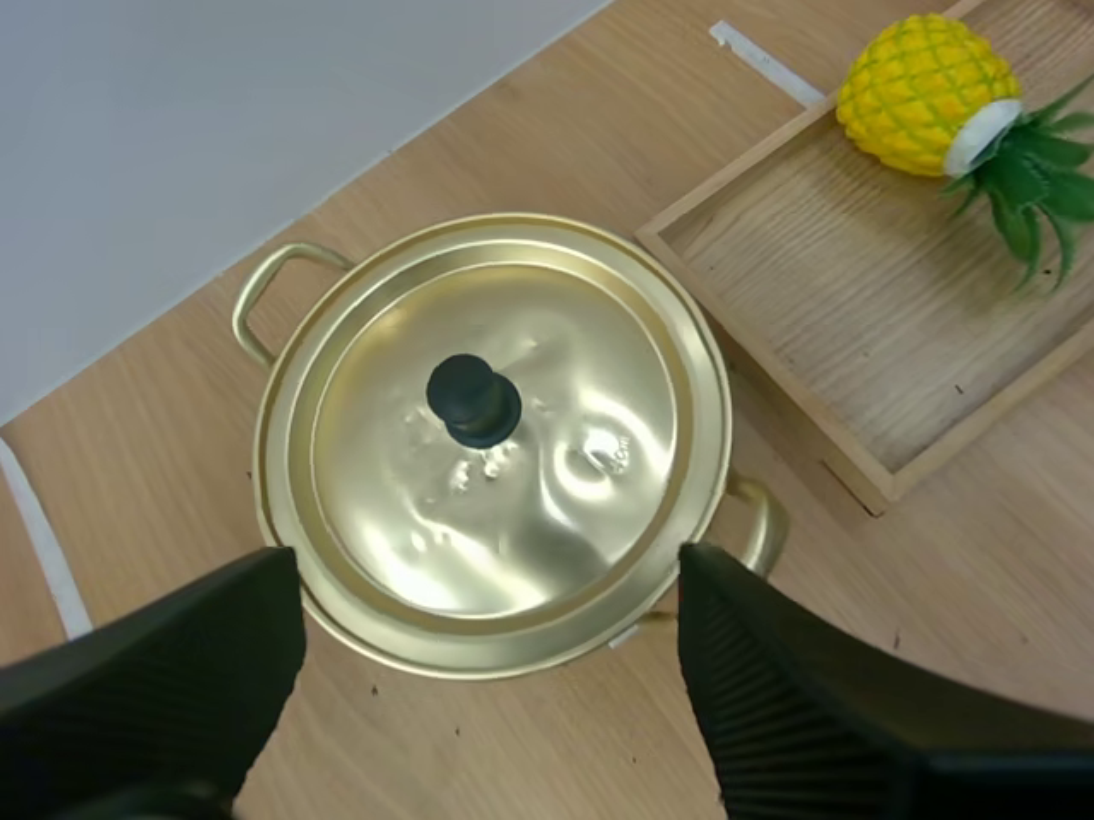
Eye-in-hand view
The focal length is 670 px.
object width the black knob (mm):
24
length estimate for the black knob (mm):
34
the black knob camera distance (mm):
207
